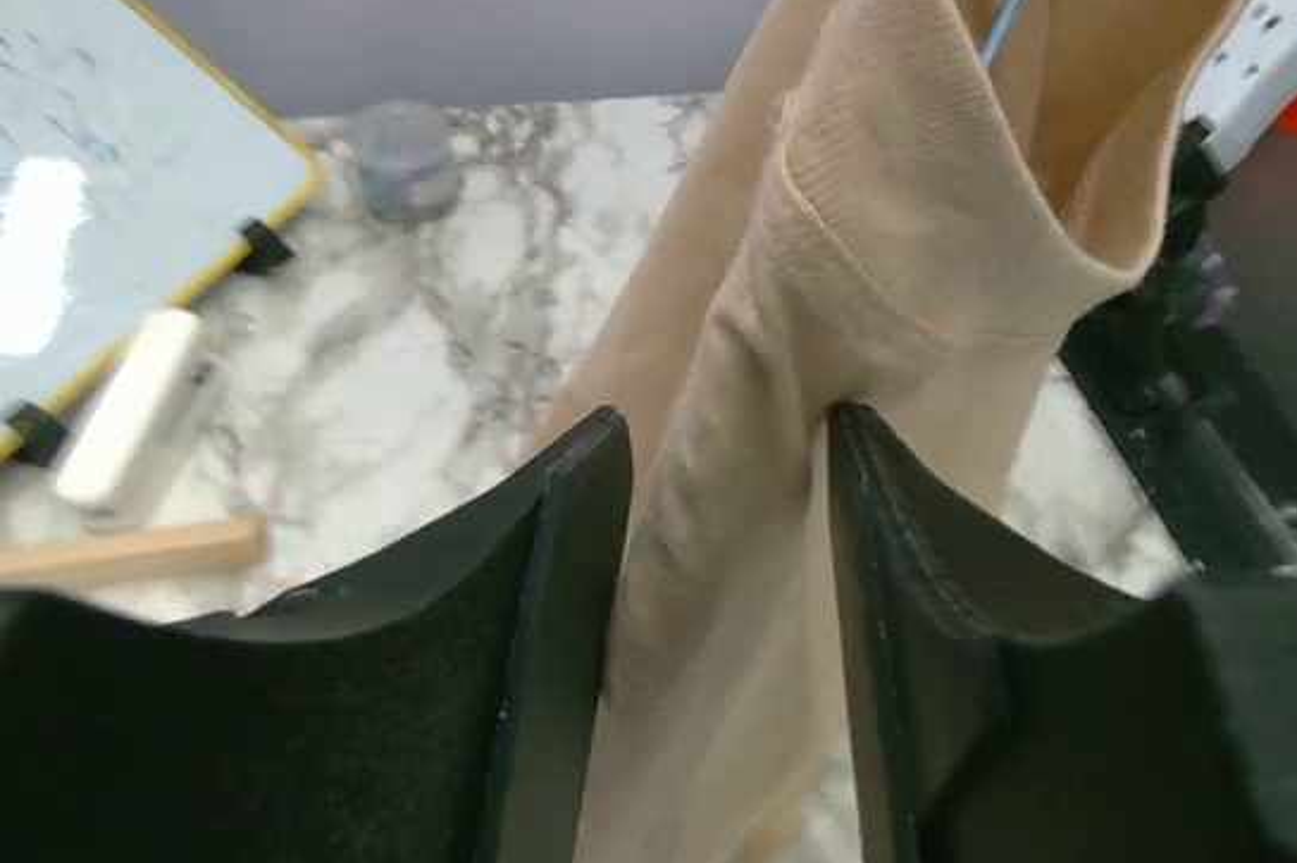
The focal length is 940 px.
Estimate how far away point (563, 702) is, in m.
0.10
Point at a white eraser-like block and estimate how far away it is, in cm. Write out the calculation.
Position in the image: (125, 456)
Edges: (86, 519), (201, 323)
Span in pixels = √((201 − 86)² + (519 − 323)²) = 227 px
Actual span ≈ 10.2 cm
Distance = focal length × actual span ÷ span in pixels = 940 × 10.2 ÷ 227 = 42.2 cm
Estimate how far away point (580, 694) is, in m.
0.11
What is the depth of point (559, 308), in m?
0.56
